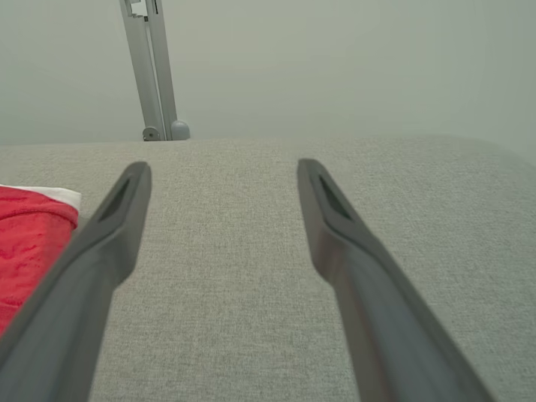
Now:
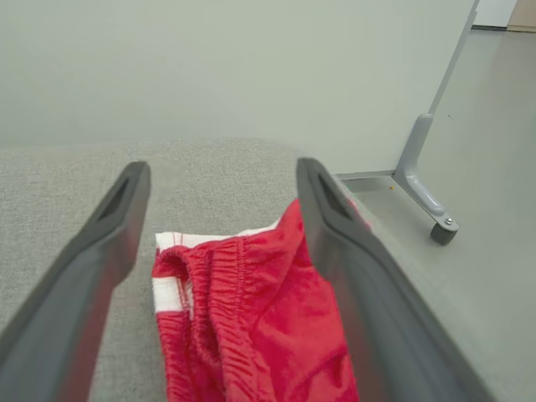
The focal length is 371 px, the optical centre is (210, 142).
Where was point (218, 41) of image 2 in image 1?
[401, 45]
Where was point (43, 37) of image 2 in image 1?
[245, 50]
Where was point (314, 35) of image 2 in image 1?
[507, 34]
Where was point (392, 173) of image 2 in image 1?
out of view
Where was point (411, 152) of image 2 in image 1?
out of view
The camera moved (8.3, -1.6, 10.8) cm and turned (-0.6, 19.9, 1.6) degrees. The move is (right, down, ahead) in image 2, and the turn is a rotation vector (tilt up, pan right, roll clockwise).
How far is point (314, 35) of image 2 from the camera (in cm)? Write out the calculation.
Match in image 1: (507, 34)
Lens distortion: too large to triangulate
Depth by eye: about 69.0 cm
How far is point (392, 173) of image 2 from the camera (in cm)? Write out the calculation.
Match in image 1: out of view, so can't triangulate
Depth by eye: about 93.0 cm
